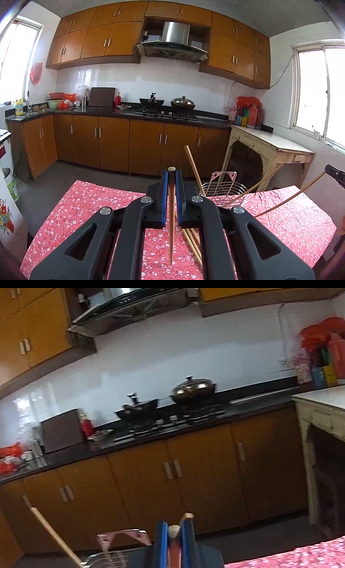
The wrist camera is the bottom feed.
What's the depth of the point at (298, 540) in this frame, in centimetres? 124.6 cm.
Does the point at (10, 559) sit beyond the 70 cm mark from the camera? Yes.
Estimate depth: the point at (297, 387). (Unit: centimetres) 175.8 cm.
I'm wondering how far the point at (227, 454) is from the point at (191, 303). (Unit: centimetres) 118.0 cm.
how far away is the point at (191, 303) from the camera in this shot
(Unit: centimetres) 181.8 cm.
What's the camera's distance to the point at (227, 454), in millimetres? 1440 mm.
